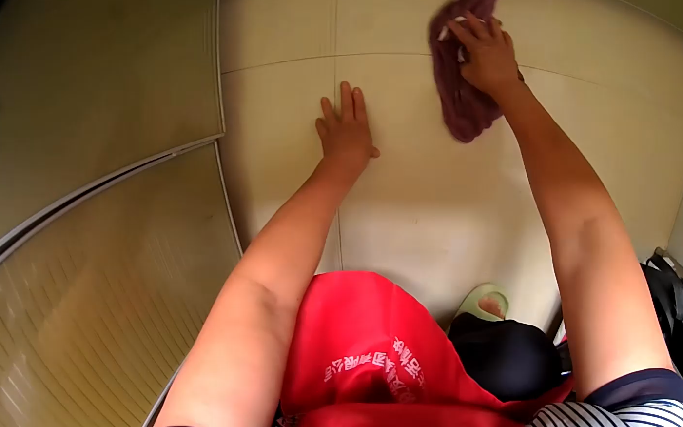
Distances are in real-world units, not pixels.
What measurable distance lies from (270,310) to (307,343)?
0.131 m

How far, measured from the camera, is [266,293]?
27.3 cm

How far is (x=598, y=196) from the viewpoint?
0.208 meters

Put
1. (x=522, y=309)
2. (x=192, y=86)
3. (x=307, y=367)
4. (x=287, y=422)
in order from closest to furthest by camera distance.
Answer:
(x=287, y=422)
(x=307, y=367)
(x=522, y=309)
(x=192, y=86)

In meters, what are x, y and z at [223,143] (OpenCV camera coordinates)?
(-0.265, -0.157, 0.619)

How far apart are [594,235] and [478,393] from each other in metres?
0.183

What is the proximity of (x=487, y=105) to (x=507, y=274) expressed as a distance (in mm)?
334

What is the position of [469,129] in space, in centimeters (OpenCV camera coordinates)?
(20.5, -14.3, 45.1)

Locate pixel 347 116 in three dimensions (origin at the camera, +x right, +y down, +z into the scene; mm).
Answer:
(5, -158, 476)

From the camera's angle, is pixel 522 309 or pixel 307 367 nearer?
pixel 307 367

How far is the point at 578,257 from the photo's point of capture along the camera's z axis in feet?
0.661

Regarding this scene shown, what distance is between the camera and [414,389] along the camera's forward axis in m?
0.348

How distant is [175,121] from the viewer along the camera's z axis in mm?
633

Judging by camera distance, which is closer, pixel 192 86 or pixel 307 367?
pixel 307 367

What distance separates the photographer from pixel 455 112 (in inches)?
17.74

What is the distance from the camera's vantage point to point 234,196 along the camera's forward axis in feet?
2.099

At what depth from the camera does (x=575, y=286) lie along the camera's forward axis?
0.625 feet

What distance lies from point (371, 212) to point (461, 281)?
0.228 metres

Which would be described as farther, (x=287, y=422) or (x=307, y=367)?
(x=307, y=367)

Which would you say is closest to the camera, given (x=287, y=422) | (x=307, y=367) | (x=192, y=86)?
(x=287, y=422)

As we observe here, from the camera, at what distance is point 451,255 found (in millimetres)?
548

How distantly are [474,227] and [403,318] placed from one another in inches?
9.66

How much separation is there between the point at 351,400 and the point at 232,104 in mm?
615
